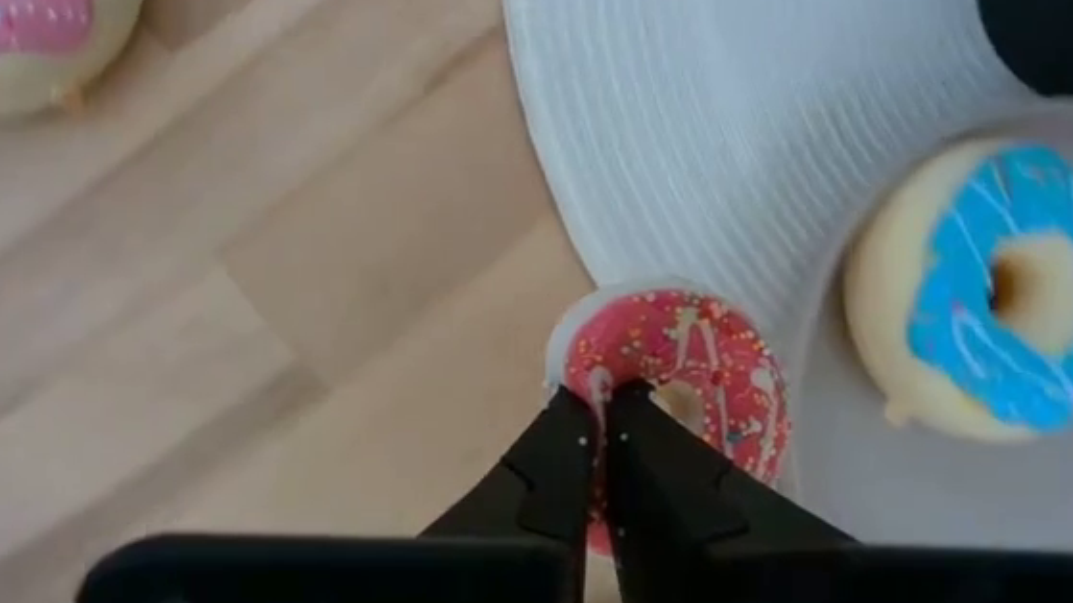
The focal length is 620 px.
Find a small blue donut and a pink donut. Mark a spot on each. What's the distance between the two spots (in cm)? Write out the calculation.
Small blue donut: pixel (1027, 194), depth: about 16.3 cm
Pink donut: pixel (661, 333), depth: about 10.3 cm
Gap across the image: about 11.6 cm
Depth gap = 16.3 - 10.3 = 6.0 cm
Distance = sqrt(gap across the image^2 + depth gap^2) = sqrt(11.6^2 + 6.0^2) = 13.1 cm
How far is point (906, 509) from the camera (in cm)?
19.1
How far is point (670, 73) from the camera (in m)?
0.18
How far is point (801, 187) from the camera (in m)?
0.19
